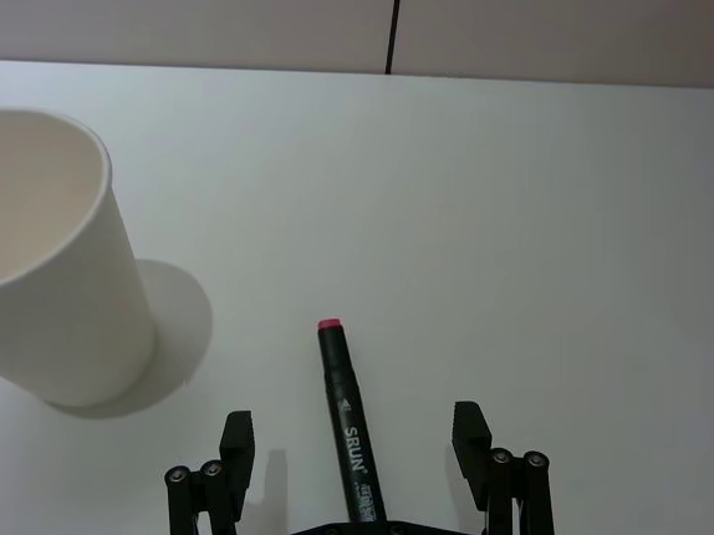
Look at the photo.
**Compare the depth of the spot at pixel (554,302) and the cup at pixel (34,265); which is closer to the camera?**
The cup at pixel (34,265).

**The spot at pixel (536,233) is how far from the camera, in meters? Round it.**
0.32 m.

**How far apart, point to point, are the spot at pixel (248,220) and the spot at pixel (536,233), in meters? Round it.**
0.18 m.

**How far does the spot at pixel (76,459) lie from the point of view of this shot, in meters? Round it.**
0.22 m.

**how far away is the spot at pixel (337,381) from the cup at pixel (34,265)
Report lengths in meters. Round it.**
0.14 m.

